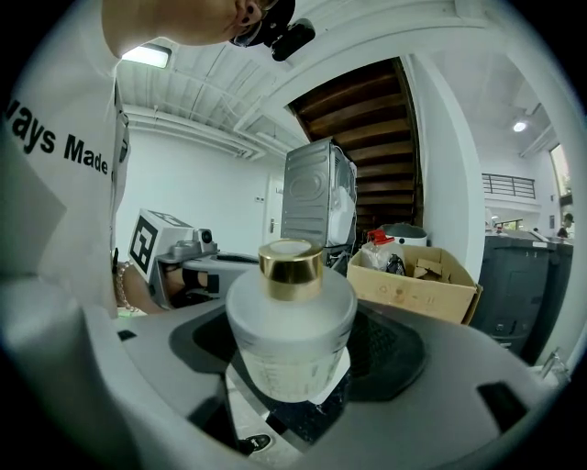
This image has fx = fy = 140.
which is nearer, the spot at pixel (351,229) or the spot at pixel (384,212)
the spot at pixel (351,229)
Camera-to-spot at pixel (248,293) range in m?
about 0.06 m
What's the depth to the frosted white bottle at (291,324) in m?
about 0.05 m
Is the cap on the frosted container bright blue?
No, it is gold.
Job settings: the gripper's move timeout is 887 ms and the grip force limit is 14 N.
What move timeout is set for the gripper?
The move timeout is set to 887 ms.
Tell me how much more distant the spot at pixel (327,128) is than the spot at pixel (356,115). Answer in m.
about 0.30 m
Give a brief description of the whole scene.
A frosted container with a shiny gold cap is held up close to the camera, between the dark pads of a grey gripper. Behind it is a white-walled indoor space with an open cardboard box, a tall grey appliance-like unit and the underside of a brown staircase. A person in a white shirt with black lettering stands at the left.
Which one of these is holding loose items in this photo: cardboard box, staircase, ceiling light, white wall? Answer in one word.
Box
